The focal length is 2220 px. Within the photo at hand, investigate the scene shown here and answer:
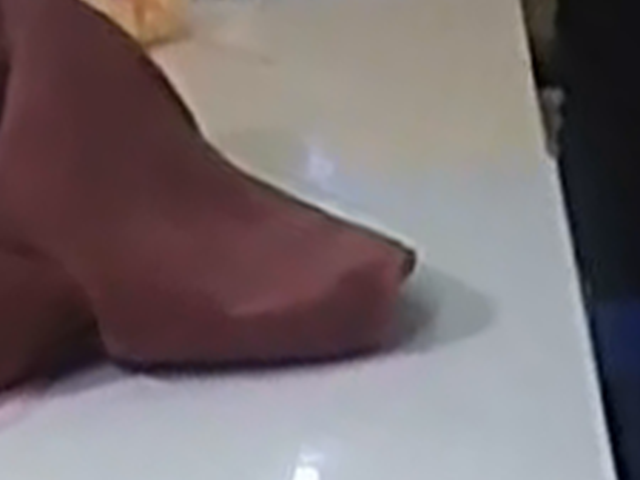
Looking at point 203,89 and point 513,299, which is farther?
point 203,89

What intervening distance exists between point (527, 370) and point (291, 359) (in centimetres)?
7.2

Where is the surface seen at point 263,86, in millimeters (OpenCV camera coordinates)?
(-28, -74, 1074)

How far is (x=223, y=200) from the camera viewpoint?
0.716m

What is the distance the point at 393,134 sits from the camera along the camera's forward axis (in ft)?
3.428

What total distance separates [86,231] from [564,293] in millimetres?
149

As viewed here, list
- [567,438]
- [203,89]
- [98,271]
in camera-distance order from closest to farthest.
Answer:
[567,438] → [98,271] → [203,89]

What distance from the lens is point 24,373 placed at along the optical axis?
679 mm

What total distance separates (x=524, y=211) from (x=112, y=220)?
170 millimetres

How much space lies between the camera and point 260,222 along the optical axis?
0.704 meters

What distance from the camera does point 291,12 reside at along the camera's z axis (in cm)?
116.2

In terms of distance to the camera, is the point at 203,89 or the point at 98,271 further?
the point at 203,89

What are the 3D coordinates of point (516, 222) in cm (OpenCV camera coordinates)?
(6.6, -0.6, 75.3)

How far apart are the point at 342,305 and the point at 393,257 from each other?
33mm

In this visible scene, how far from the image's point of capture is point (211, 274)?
670 mm

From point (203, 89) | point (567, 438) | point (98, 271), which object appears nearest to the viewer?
point (567, 438)

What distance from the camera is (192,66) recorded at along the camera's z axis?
109.3 cm

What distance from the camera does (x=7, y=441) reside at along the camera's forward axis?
0.644m

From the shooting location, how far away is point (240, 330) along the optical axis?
0.670 metres

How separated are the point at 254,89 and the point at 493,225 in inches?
13.21

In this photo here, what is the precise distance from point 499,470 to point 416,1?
0.582 metres

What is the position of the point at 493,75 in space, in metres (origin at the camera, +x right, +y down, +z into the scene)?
(0.081, -0.077, 1.053)
